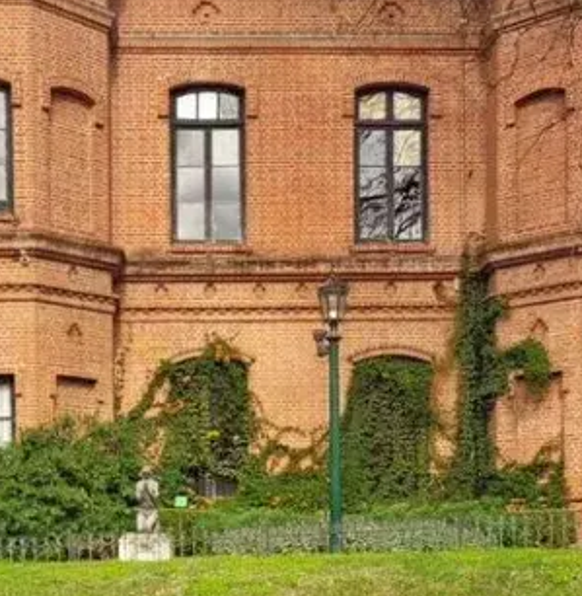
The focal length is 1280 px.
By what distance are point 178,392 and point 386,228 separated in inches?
170

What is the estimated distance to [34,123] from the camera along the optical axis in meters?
18.8

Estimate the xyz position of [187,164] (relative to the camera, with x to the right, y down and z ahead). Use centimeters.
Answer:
(-169, -218, 2076)

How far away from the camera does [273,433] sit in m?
20.1

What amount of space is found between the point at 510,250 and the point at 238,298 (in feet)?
14.2

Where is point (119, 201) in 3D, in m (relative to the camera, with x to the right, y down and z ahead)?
(-2.75, -1.55, 20.37)

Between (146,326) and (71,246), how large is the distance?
201 cm

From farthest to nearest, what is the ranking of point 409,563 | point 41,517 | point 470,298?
point 470,298 → point 41,517 → point 409,563

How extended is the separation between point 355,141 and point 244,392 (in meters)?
4.47

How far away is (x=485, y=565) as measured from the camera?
1292cm

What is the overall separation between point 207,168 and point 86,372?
3.96 meters

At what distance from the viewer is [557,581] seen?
12088mm

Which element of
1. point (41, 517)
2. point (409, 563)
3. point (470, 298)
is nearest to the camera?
point (409, 563)

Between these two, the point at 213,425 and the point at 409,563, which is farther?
the point at 213,425

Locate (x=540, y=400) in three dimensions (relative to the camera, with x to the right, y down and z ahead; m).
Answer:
(3.68, 1.51, 18.99)

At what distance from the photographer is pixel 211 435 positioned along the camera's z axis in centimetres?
1990

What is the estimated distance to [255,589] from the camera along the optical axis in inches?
464

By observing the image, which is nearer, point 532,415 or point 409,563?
point 409,563

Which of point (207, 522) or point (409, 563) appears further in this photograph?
point (207, 522)

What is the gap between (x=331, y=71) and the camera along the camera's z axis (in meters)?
20.8

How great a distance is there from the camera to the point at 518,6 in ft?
64.4

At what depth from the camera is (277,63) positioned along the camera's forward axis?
20.7 m

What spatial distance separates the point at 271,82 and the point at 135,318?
4410 mm
